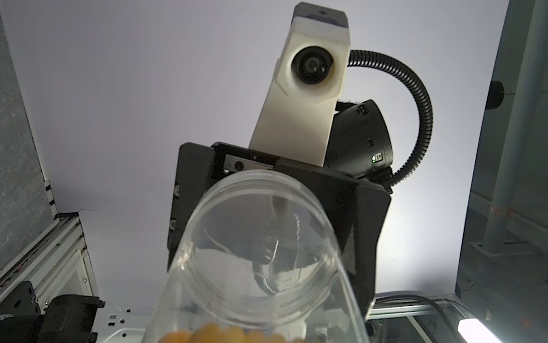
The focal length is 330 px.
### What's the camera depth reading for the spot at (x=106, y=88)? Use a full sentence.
Looking through the camera, the spot at (x=106, y=88) is about 631 mm away.

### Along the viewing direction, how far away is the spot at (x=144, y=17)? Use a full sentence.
The spot at (x=144, y=17) has a depth from the camera of 613 mm.

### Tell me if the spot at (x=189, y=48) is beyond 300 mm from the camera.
yes

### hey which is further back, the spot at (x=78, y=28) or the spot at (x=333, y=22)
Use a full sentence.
Of the spot at (x=78, y=28) and the spot at (x=333, y=22), the one with the larger depth is the spot at (x=78, y=28).

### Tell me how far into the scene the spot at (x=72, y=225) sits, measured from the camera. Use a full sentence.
Along the camera's viewing axis, the spot at (x=72, y=225) is 661 mm out.

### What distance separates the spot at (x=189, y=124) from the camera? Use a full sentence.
The image puts the spot at (x=189, y=124) at a depth of 677 mm.

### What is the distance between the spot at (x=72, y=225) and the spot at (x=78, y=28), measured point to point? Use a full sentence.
The spot at (x=72, y=225) and the spot at (x=78, y=28) are 363 mm apart.

